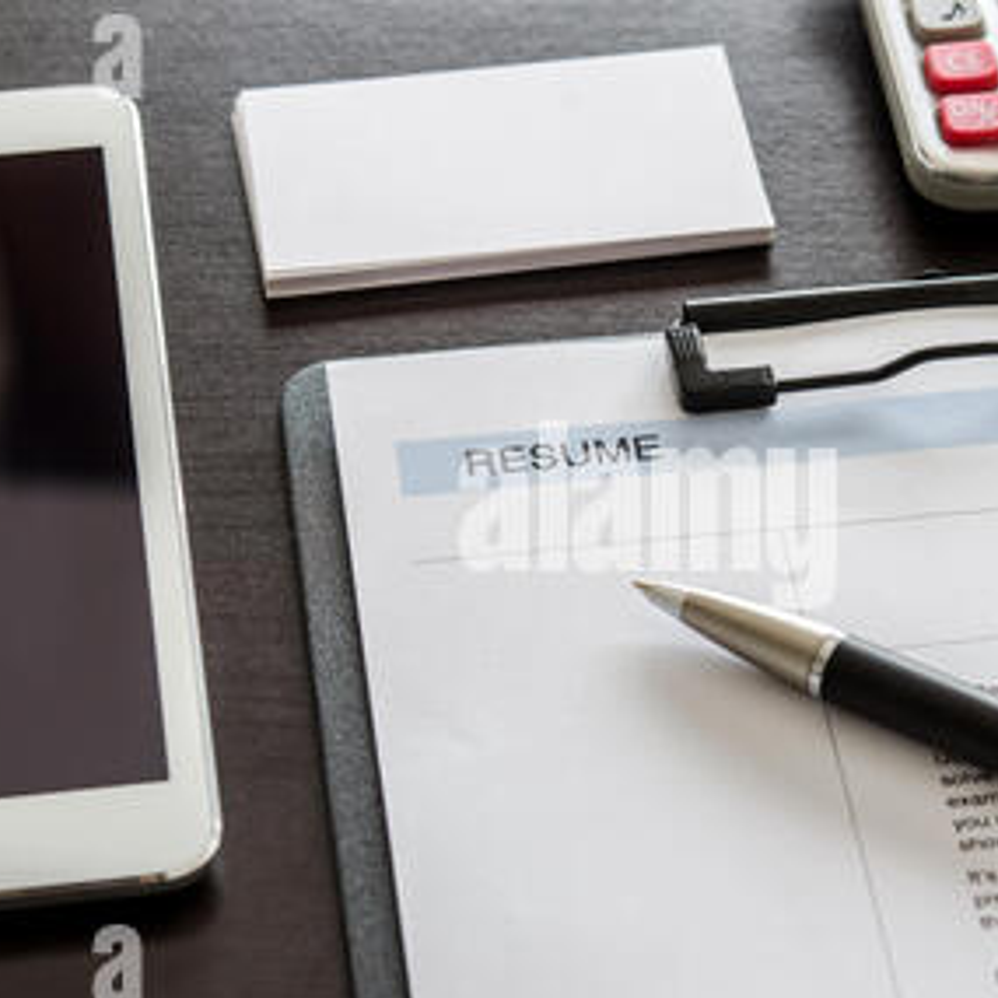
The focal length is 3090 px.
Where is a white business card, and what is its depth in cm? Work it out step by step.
Position in the image: (495, 173)
Opposite edges: (250, 187), (747, 152)
Apparent size = sqrt((747 - 250)^2 + (187 - 152)^2) = 498 px
Physical size: about 8.6 cm
Depth = focal length * physical size / apparent size = 3090 * 8.6 / 498 = 53.4 cm
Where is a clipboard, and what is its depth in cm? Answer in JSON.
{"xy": [348, 670], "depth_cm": 47.7}
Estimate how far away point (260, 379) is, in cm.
51.1
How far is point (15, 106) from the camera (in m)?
0.50
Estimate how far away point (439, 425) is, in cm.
50.3
